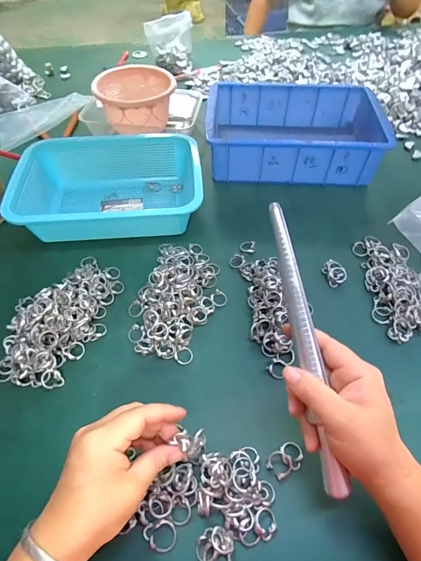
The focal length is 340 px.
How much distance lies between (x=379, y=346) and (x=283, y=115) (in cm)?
50.1

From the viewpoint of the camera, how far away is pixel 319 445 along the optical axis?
28.0 cm

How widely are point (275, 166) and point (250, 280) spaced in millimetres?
226

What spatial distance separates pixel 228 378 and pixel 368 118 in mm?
541

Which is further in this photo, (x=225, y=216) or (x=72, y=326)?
(x=225, y=216)

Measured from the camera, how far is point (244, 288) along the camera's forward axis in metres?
0.46

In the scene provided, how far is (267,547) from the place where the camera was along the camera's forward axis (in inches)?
11.51

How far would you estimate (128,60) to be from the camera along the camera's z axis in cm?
89.3

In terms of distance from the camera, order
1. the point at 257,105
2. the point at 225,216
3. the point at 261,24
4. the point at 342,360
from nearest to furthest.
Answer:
1. the point at 342,360
2. the point at 225,216
3. the point at 257,105
4. the point at 261,24

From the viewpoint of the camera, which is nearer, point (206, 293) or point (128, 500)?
point (128, 500)

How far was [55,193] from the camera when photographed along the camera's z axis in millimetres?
563

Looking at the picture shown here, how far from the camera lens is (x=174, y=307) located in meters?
0.42

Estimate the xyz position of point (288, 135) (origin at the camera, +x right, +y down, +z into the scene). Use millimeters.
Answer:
(163, -303, 712)

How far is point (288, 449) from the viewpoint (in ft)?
1.11

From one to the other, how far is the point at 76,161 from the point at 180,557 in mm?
550

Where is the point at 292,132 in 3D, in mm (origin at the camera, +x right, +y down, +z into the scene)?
(171, -308, 712)

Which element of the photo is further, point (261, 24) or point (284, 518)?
point (261, 24)

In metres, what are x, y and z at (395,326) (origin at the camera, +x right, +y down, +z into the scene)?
(0.226, 0.057, 0.416)

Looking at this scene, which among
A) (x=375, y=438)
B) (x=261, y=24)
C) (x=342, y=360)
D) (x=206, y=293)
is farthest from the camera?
(x=261, y=24)

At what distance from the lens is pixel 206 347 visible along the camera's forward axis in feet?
1.35

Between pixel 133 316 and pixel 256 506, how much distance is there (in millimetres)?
247

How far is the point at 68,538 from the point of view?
0.755ft

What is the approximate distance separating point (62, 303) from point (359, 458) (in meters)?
0.35
